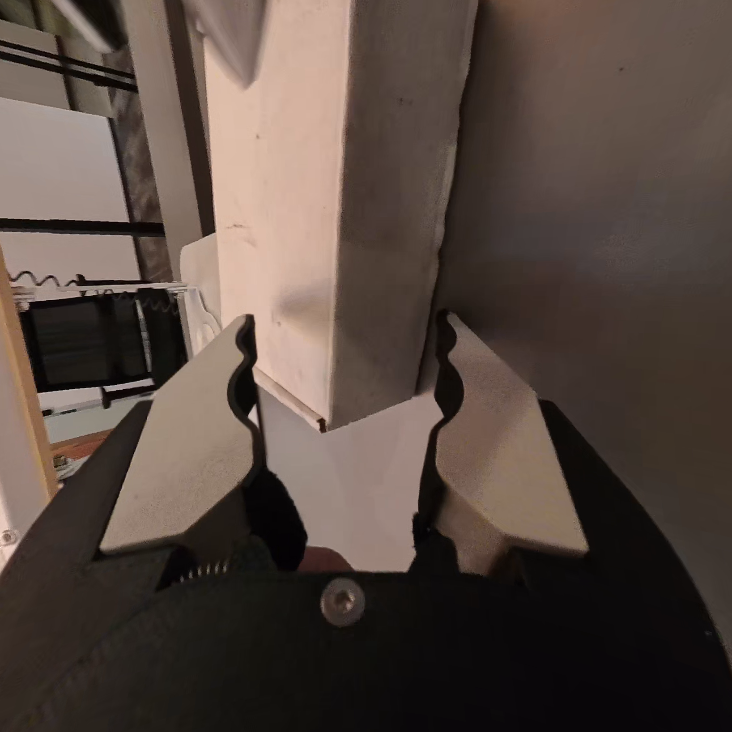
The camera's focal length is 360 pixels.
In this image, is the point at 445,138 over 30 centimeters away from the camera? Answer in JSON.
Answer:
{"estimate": false}
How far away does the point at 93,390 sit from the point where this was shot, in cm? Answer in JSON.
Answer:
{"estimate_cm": 323}
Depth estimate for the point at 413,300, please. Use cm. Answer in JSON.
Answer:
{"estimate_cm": 14}
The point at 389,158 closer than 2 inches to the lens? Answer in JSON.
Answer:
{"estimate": false}
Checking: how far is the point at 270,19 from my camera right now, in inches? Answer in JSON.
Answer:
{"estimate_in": 4}
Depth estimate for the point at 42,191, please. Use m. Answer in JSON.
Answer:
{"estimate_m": 3.19}
